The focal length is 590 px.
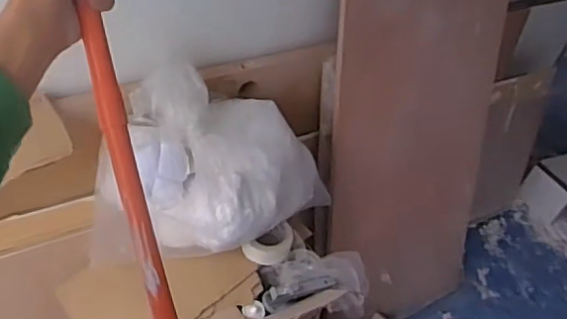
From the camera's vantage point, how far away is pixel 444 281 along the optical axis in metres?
2.161

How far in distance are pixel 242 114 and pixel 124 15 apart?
0.335m

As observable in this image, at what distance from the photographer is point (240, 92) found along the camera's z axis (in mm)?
1532

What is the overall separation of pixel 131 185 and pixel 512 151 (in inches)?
87.14

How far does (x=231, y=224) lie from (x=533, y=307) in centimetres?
150.2

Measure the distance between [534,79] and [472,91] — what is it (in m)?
0.593

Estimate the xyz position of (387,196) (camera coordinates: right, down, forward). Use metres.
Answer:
(0.304, 0.115, 1.893)

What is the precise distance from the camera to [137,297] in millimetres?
1332

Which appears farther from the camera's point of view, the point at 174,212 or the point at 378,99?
the point at 378,99

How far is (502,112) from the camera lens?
2273 millimetres

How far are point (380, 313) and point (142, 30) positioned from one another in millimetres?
1264

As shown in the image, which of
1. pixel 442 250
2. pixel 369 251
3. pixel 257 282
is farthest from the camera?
pixel 442 250

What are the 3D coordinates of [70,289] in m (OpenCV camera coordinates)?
(-0.500, 0.307, 1.324)

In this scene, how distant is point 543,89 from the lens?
2392mm

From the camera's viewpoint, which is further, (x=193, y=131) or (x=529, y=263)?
(x=529, y=263)

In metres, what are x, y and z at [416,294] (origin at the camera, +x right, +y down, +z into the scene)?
(0.426, 0.452, 2.073)

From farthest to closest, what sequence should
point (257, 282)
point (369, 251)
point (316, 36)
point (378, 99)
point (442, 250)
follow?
point (442, 250) → point (369, 251) → point (378, 99) → point (316, 36) → point (257, 282)

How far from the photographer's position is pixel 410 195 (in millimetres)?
1951

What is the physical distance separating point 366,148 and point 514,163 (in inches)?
39.08

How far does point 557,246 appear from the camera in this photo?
102.07 inches

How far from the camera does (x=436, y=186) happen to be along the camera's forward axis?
1998 mm

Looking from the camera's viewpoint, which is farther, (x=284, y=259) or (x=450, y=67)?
(x=450, y=67)

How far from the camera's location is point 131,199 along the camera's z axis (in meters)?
0.475
